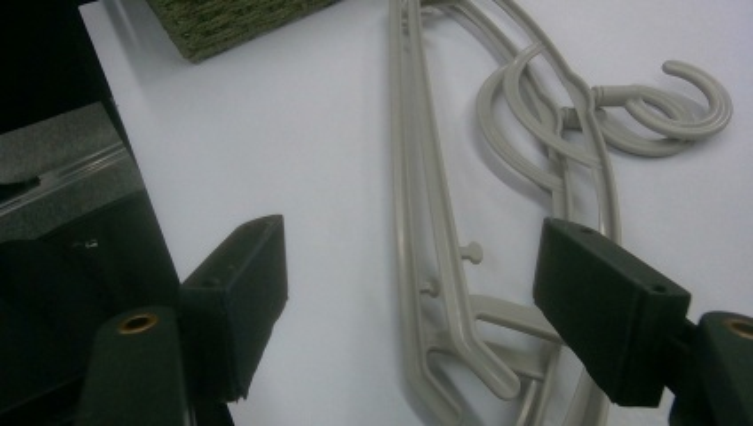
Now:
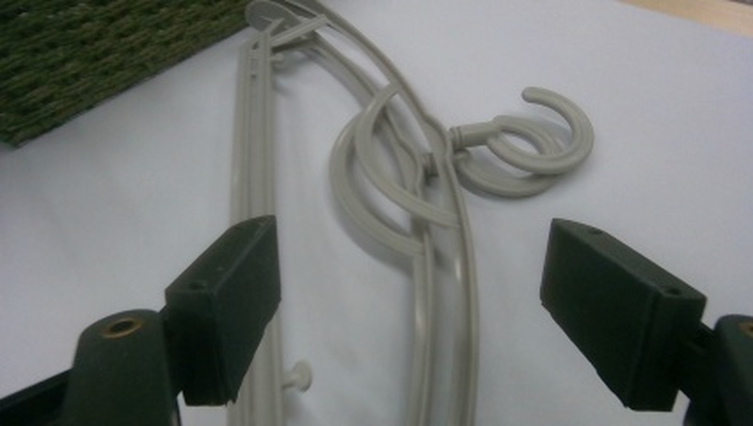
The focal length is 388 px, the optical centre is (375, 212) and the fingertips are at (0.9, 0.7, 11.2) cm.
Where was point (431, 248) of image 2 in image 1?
[571, 183]
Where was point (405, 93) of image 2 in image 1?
[549, 53]
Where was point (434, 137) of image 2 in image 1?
[576, 93]
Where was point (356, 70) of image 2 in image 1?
[497, 30]
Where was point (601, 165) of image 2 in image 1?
[734, 139]
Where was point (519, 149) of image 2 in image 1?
[655, 114]
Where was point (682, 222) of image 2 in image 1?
out of view
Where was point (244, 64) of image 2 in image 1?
[395, 13]
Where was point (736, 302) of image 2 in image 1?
out of view
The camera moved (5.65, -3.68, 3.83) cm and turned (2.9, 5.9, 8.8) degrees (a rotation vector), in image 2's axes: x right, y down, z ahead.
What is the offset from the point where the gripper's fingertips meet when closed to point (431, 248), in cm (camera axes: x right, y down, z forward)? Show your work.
In image 1: (571, 183)
Lens distortion: small
With the camera's turn undone = (571, 183) rotated by (-2.9, -5.9, -8.8) degrees = (518, 178)
Parallax in x = 518 - 431 = 87 px
Pixels from centre = 518 - 375 = 143 px
Depth = (focal length * move right - pixels from centre * move ahead) / parallax = (388 * 5.65 - 143 * 3.83) / 87 = (2192.2 - 547.69) / 87 = 1644.51 / 87 = 18.9 cm
Right of the camera = (x - centre x) * depth / focal length = (431 - 375) * 18.9 / 388 = 2.7 cm
Down from the camera = (y - centre y) * depth / focal length = (248 - 212) * 18.9 / 388 = 1.8 cm
Offset = (right, down, depth) - fingertips = (2.7, 1.8, 18.9) - (0.9, 0.7, 11.2) = (1.8, 1.1, 7.7) cm
Is that point where the fingertips would close? no
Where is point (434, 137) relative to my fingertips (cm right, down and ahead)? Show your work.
In image 1: (576, 93)
Lens distortion: small
With the camera's turn undone = (576, 93) rotated by (-2.9, -5.9, -8.8) degrees = (508, 94)
Parallax in x = 508 - 434 = 74 px
Pixels from centre = 508 - 375 = 133 px
Depth = (focal length * move right - pixels from centre * move ahead) / parallax = (388 * 5.65 - 133 * 3.83) / 74 = (2192.2 - 509.39) / 74 = 1682.81 / 74 = 22.7 cm
Right of the camera = (x - centre x) * depth / focal length = (434 - 375) * 22.7 / 388 = 3.5 cm
Down from the camera = (y - centre y) * depth / focal length = (137 - 212) * 22.7 / 388 = -4.4 cm
Offset = (right, down, depth) - fingertips = (3.5, -4.4, 22.7) - (0.9, 0.7, 11.2) = (2.6, -5.1, 11.5) cm
Is that point where the fingertips would close? no
